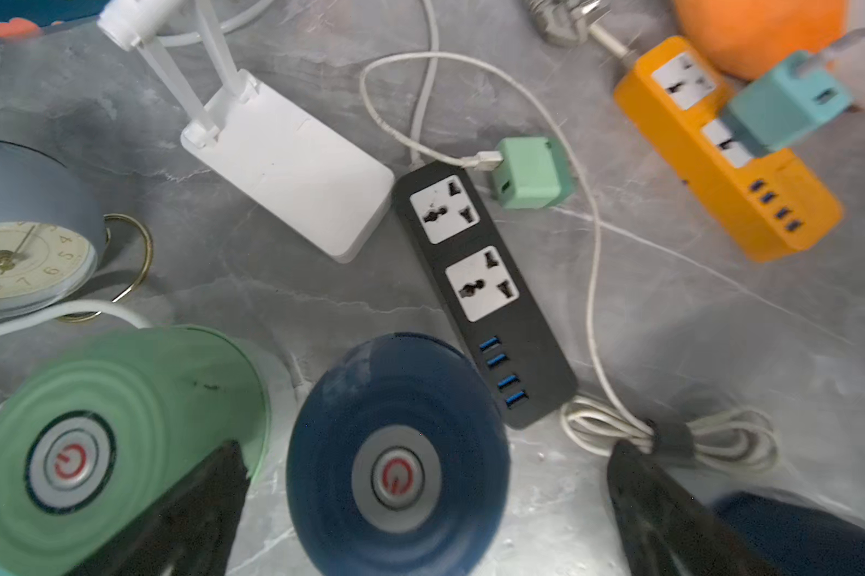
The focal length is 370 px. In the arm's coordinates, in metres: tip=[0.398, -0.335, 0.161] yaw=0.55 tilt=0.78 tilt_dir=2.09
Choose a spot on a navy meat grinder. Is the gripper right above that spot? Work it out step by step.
Navy meat grinder: pixel (397, 459)
Where the gripper would land: (430, 440)
Gap right in the picture ≈ -0.011 m
Gap up in the picture ≈ -0.005 m
Picture right, in the arm's axes = (cos(yaw), sin(yaw)) = (cos(0.55), sin(0.55)) = (0.853, 0.523)
Picture up, in the arm's axes = (-sin(yaw), cos(yaw)) = (-0.523, 0.853)
Move = gap right × picture right + gap up × picture up = -0.011 × (0.853, 0.523) + (-0.005) × (-0.523, 0.853) = (-0.007, -0.010) m
Target = tip + move = (0.398, -0.335) + (-0.007, -0.010) = (0.391, -0.345) m
Distance to move = √((-0.007)² + (-0.010)²) = 0.012 m
Lined up (within 0.02 m)? 0.012 < 0.02, so yes
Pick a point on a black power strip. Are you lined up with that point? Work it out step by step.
Black power strip: pixel (484, 289)
Where the gripper would land: (430, 440)
Gap right in the picture ≈ 0.034 m
Gap up in the picture ≈ 0.065 m
Picture right, in the arm's axes = (cos(yaw), sin(yaw)) = (cos(0.55), sin(0.55)) = (0.853, 0.523)
Picture up, in the arm's axes = (-sin(yaw), cos(yaw)) = (-0.523, 0.853)
Move = gap right × picture right + gap up × picture up = 0.034 × (0.853, 0.523) + 0.065 × (-0.523, 0.853) = (-0.005, 0.073) m
Target = tip + move = (0.398, -0.335) + (-0.005, 0.073) = (0.393, -0.262) m
Distance to move = √((-0.005)² + 0.073²) = 0.073 m
Lined up (within 0.02 m)? 0.073 ≥ 0.02, so no
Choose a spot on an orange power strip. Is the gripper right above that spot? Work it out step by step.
Orange power strip: pixel (732, 194)
Where the gripper would land: (430, 440)
Gap right in the picture ≈ 0.205 m
Gap up in the picture ≈ 0.126 m
Picture right, in the arm's axes = (cos(yaw), sin(yaw)) = (cos(0.55), sin(0.55)) = (0.853, 0.523)
Picture up, in the arm's axes = (-sin(yaw), cos(yaw)) = (-0.523, 0.853)
Move = gap right × picture right + gap up × picture up = 0.205 × (0.853, 0.523) + 0.126 × (-0.523, 0.853) = (0.109, 0.215) m
Target = tip + move = (0.398, -0.335) + (0.109, 0.215) = (0.507, -0.120) m
Distance to move = √(0.109² + 0.215²) = 0.241 m
Lined up (within 0.02 m)? 0.241 ≥ 0.02, so no
